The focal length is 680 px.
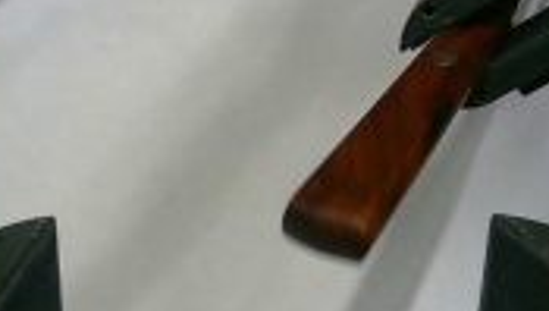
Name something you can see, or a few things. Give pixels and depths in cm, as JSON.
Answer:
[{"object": "red-brown wooden handle", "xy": [378, 152], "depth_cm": 13.6}]

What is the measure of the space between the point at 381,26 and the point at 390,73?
2.0cm

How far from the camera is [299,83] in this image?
0.765 ft

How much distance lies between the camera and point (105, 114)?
0.701ft

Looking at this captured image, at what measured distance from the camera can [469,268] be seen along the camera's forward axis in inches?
8.35

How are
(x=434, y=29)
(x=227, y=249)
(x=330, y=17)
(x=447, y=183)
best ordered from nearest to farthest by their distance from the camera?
(x=434, y=29), (x=227, y=249), (x=447, y=183), (x=330, y=17)

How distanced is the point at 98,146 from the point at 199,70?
4.3 centimetres

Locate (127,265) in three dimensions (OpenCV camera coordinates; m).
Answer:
(-0.043, 0.032, 0.192)

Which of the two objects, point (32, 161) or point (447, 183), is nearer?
point (32, 161)

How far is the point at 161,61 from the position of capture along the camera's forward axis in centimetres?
22.7

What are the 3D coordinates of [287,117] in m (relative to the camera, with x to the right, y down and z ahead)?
(0.003, -0.012, 0.226)

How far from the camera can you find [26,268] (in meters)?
0.082

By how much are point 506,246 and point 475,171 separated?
140 millimetres

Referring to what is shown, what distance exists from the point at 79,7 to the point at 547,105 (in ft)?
0.542

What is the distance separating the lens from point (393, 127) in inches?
5.60

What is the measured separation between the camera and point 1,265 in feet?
0.264

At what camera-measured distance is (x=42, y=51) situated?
220 millimetres

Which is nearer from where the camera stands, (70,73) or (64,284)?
(64,284)
